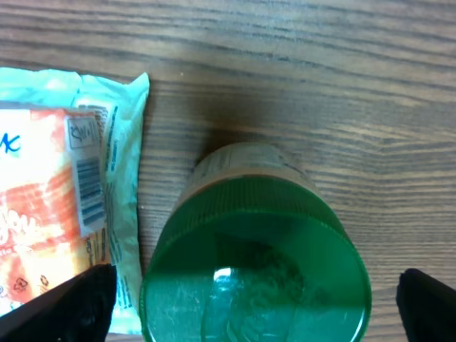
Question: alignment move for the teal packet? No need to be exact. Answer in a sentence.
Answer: For the TCP to aim directly at the teal packet, the required in-plane correction is 94 millimeters left and 48 millimeters up.

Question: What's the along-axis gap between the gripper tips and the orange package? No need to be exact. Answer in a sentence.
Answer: The fingertips would draw level with the orange package after a forward move of 19 millimeters.

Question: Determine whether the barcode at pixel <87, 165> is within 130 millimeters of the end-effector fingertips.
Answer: Yes

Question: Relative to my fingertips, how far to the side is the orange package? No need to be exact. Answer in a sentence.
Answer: In the left-right direction, the orange package is displaced from the claw by 80 millimeters left.

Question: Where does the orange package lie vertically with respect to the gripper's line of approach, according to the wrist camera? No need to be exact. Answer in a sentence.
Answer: Relative to where the jaws point in the wrist view, the orange package is 11 millimeters up.

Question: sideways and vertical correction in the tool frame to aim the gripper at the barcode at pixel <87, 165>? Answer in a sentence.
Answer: To line the gripper up with the barcode at pixel <87, 165> in its own frame, it should move 64 millimeters left and 24 millimeters up.

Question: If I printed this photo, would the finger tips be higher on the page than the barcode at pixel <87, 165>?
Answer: No.

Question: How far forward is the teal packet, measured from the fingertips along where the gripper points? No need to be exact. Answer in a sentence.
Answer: Along the gripper's pointing direction, the teal packet lies ahead of the fingertips by 65 millimeters.

